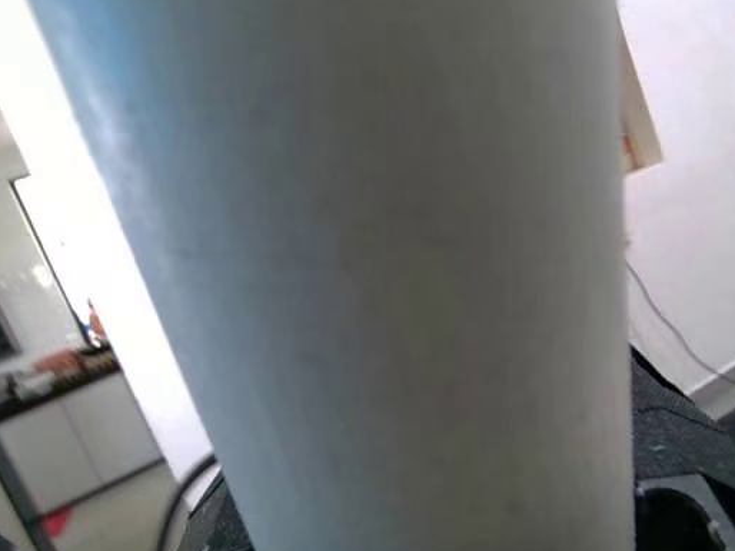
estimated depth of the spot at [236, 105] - 0.042m.
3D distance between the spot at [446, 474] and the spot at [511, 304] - 0.017m.
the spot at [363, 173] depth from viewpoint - 0.043m.
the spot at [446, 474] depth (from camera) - 0.052m.
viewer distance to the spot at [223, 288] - 0.049m.
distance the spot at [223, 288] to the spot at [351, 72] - 0.021m.
